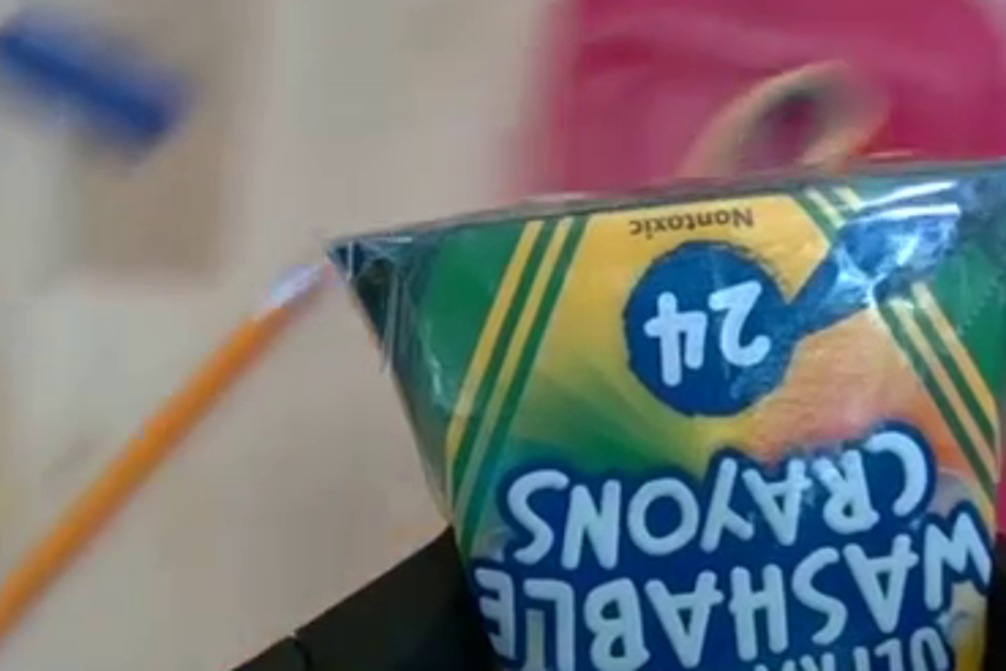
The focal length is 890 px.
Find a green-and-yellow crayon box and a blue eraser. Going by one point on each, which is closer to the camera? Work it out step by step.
Green-and-yellow crayon box: pixel (707, 364), depth ≈ 8.1 cm
Blue eraser: pixel (72, 64), depth ≈ 25.0 cm
Comparison: 8.1 < 25.0
Closer: green-and-yellow crayon box
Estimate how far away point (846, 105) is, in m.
0.282
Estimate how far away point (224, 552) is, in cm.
23.6
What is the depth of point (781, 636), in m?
0.083
